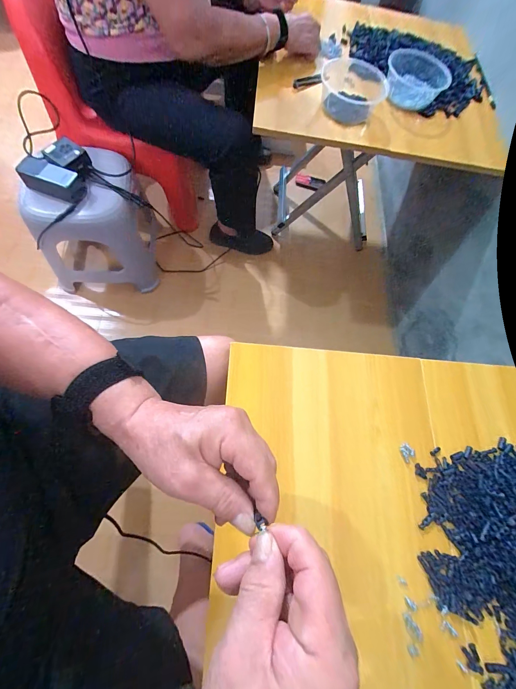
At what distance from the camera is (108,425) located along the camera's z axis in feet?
0.722

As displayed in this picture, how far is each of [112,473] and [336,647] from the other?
398 mm

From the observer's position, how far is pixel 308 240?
117.1 cm

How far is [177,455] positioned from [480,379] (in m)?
0.472

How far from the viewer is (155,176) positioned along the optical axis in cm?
97.1

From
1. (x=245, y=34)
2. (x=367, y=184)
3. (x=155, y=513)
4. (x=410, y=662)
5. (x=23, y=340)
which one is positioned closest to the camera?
(x=23, y=340)

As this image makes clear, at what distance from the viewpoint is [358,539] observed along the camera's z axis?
34.7 centimetres

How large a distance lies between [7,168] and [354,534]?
1.810m

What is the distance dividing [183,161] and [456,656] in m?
1.181

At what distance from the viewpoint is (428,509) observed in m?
0.375

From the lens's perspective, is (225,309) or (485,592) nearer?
(485,592)

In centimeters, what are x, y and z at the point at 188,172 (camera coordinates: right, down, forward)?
(-22.5, -56.1, 95.6)

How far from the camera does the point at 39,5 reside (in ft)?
2.388

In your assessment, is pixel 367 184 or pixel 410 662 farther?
pixel 367 184

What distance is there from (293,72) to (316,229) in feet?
1.685

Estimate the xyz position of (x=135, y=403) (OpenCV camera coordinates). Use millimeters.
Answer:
(-95, 46, 227)

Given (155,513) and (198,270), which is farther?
(198,270)

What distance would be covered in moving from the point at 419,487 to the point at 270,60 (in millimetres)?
961

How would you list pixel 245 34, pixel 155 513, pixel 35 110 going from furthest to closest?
1. pixel 35 110
2. pixel 155 513
3. pixel 245 34

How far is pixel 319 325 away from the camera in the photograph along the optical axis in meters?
1.045

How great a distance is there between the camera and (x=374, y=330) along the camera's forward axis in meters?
1.024

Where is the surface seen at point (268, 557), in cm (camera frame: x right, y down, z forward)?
(0.6, 13.0, 17.9)

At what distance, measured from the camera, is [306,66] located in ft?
2.331
